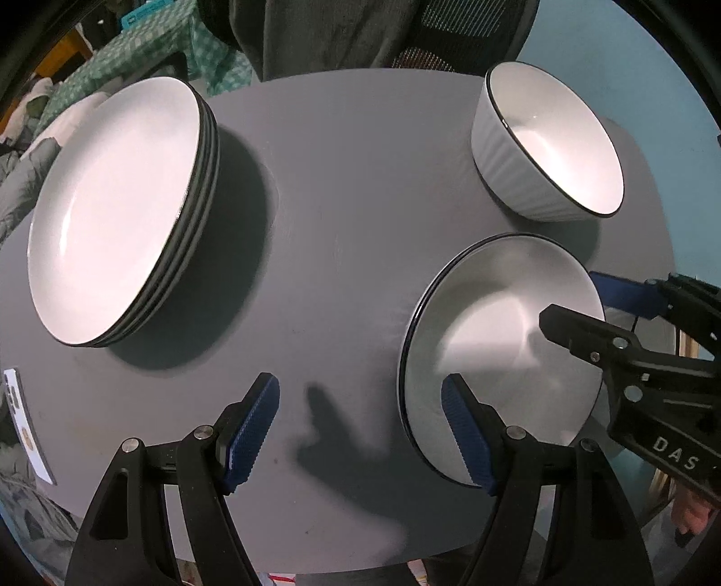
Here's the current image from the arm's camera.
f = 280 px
[request] What's the depth to the point at (401, 488)? Reply in plain English.
[reply] It's 14.7 cm away.
[request] checking depth order, the point at (248, 443) or the point at (127, 286) nearer the camera? Reply in plain English.
[reply] The point at (248, 443), it seems.
[request] What is the distance between the camera and the point at (535, 185)? Reply in plain English.
[reply] Approximately 11.5 cm.
[request] From where this photo was taken, how far away is the point at (240, 508)? Reply in plain English.
[reply] Approximately 13.9 cm.
